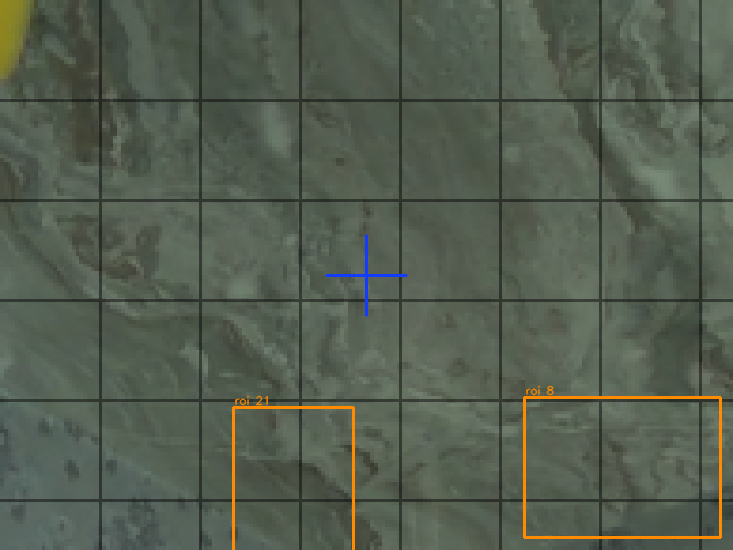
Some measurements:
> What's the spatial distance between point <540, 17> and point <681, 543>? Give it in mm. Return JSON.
{"result_mm": 509}
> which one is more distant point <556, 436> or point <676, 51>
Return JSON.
{"result": "point <556, 436>"}
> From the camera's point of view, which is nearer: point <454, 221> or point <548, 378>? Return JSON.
{"result": "point <454, 221>"}
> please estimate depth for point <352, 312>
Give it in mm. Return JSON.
{"result_mm": 602}
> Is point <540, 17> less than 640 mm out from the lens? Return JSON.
{"result": true}
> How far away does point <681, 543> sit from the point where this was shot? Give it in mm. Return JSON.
{"result_mm": 802}
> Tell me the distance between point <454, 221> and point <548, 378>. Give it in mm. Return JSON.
{"result_mm": 147}
